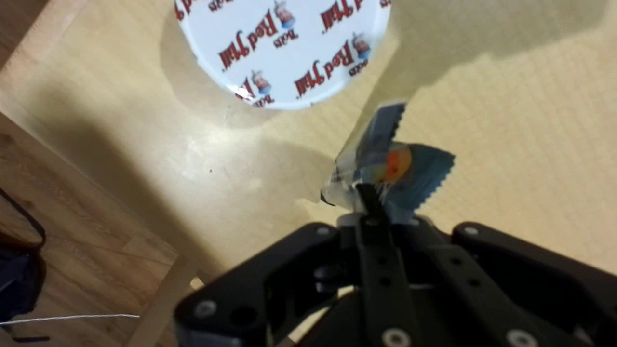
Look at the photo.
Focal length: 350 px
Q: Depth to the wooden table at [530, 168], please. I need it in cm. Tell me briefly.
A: Maybe 27.9 centimetres.
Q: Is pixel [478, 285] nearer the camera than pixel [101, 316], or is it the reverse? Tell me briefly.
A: Pixel [478, 285], I think.
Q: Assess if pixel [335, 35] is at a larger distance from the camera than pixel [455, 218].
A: No.
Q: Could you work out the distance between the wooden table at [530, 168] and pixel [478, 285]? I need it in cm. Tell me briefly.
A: Roughly 23.4 centimetres in a straight line.
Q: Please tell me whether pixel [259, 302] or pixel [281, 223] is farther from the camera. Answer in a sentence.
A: It's pixel [281, 223].
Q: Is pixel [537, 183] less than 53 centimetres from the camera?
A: Yes.
